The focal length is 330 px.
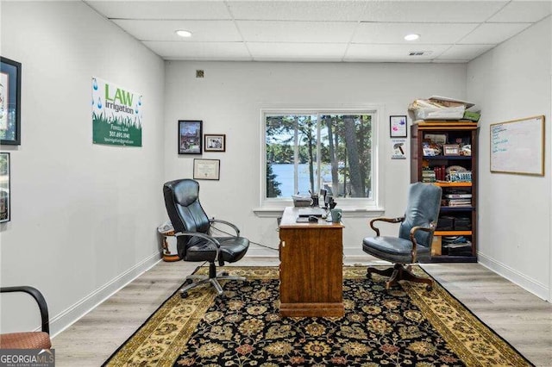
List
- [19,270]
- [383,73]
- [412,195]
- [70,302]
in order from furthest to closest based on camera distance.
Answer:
[383,73], [412,195], [70,302], [19,270]

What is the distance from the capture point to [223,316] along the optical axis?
2805 millimetres

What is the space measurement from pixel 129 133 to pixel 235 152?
143 centimetres

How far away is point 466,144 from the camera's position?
4.43 m

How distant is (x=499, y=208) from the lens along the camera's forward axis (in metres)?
3.90

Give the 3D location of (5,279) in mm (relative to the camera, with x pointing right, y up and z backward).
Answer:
(-1699, -604, -2100)

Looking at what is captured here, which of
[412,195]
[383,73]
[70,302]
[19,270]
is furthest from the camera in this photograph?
[383,73]

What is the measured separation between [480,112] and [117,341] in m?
4.66

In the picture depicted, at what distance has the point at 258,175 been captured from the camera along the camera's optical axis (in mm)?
4621

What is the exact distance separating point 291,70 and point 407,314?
3.29 m

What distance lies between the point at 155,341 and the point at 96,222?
1.25 meters

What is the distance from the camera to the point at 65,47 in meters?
2.60

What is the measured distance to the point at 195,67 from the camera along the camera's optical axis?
14.9 feet

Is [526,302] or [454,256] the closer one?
[526,302]

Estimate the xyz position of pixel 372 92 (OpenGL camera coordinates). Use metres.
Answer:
(1.32, 1.24, -4.57)

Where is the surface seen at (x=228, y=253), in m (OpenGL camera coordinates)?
(-0.44, -0.66, -3.14)

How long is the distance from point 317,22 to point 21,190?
2822mm

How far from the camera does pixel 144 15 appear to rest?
10.2ft

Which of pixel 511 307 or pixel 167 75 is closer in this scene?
pixel 511 307

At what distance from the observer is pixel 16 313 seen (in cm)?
217

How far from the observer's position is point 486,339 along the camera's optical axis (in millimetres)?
2428

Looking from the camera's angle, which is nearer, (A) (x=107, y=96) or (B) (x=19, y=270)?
(B) (x=19, y=270)

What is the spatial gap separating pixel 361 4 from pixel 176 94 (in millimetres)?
2715
